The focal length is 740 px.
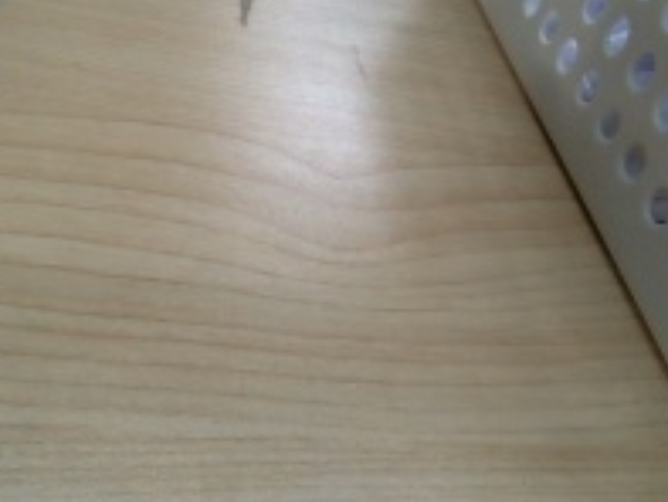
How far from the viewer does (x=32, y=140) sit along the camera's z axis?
0.528ft

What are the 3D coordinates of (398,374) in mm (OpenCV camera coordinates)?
(12, 24, 146)

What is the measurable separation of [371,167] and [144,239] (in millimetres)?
64

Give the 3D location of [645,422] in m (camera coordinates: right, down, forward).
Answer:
(0.063, 0.035, 0.156)

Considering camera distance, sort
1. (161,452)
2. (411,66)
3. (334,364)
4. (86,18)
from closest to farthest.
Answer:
(161,452) → (334,364) → (86,18) → (411,66)

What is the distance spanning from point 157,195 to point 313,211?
0.118 feet

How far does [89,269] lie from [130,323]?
0.050ft

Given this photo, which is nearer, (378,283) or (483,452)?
(483,452)

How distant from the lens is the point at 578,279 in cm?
18.1

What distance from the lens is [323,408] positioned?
13.5 centimetres

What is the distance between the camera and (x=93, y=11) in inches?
7.96

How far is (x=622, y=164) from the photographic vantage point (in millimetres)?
185

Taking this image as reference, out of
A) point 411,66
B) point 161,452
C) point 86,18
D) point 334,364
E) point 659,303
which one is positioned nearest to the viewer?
point 161,452

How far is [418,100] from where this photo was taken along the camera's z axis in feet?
0.709

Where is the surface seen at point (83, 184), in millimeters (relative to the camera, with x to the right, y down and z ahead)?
(-55, -14, 156)

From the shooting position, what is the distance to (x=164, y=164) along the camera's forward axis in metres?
0.168

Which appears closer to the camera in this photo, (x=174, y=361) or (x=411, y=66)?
(x=174, y=361)

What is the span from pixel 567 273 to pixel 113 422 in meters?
0.113

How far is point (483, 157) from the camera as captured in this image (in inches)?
8.09

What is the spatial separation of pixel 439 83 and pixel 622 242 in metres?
0.074

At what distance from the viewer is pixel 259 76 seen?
0.203 meters

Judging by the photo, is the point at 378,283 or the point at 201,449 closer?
the point at 201,449

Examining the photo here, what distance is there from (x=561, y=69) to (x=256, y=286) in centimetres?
11.5
